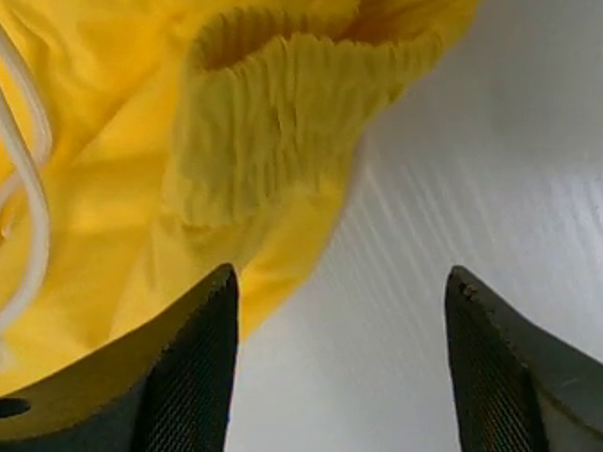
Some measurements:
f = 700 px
For the point at [503, 51] versus the point at [187, 347], closer to the camera is the point at [187, 347].
The camera depth at the point at [417, 33] is 0.162 m.
The depth of the point at [591, 418] is 0.069 m.
